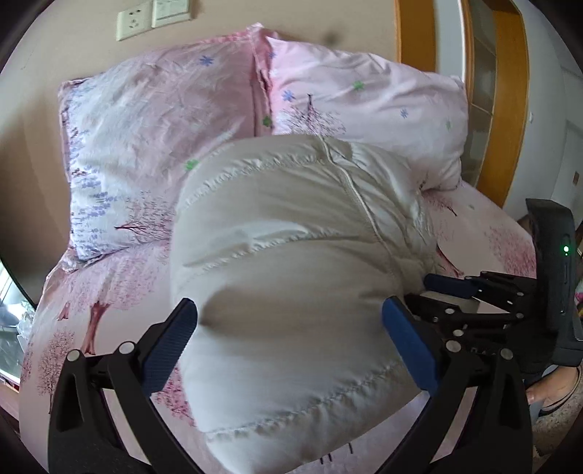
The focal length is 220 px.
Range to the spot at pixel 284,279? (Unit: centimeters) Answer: Estimated at 12.7cm.
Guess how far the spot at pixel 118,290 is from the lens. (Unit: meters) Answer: About 0.277m.
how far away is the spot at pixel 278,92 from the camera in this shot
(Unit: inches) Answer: 14.3in.
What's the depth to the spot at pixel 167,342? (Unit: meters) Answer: It's about 0.076m away.
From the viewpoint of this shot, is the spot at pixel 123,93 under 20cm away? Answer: no
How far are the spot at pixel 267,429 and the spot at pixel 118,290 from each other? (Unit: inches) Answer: 13.3in
